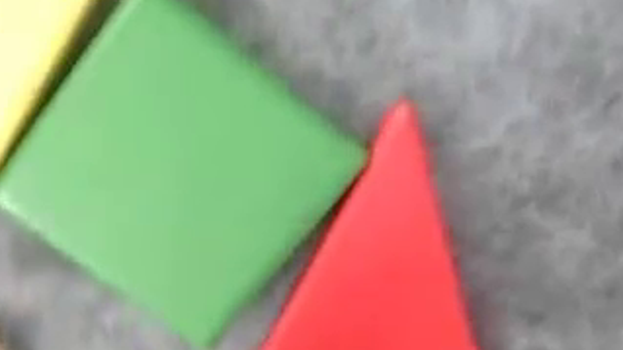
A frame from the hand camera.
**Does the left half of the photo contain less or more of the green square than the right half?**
more

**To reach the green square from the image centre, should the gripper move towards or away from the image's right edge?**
away from

